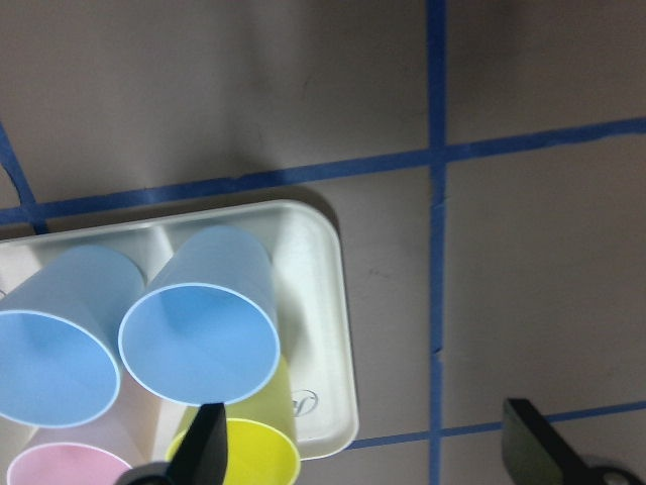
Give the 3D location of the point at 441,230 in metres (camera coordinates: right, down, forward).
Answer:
(0.074, -0.009, 0.298)

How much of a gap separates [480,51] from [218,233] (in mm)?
175

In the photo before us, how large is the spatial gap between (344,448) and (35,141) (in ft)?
1.037

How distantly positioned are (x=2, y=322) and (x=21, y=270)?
0.247 ft

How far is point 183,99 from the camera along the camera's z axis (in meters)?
0.250

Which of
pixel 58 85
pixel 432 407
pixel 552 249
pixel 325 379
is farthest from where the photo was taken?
pixel 432 407

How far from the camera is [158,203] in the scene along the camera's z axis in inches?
10.99

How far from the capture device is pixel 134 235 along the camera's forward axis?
284 millimetres

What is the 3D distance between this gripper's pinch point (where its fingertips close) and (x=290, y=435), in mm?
118

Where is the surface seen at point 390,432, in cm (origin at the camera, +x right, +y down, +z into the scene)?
(5.3, 15.5, 38.6)

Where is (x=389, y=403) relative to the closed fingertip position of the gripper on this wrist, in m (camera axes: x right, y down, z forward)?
(0.037, 0.068, 0.209)

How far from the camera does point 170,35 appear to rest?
0.234 m

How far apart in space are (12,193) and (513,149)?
0.959ft

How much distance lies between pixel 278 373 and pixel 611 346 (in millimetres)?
253

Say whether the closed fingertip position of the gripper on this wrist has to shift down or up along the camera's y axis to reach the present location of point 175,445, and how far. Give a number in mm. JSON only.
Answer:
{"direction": "down", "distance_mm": 53}

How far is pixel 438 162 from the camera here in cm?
27.6

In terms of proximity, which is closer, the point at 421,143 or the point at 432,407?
the point at 421,143

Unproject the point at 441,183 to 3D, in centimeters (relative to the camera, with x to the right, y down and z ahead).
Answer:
(7.0, -3.7, 28.2)

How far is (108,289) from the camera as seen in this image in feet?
0.835

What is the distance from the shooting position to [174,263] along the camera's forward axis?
0.800 ft

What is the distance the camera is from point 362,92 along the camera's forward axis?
0.832 ft

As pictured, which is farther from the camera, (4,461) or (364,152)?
(4,461)

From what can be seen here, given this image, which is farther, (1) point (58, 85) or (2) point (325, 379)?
(2) point (325, 379)

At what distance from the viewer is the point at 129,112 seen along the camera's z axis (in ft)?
0.826

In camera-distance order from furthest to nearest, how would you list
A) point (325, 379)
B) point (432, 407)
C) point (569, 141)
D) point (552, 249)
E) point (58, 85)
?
point (432, 407)
point (325, 379)
point (552, 249)
point (569, 141)
point (58, 85)

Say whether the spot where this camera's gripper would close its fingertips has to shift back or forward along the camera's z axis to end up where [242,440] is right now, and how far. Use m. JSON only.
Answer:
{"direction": "forward", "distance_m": 0.117}

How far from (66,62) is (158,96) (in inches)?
1.86
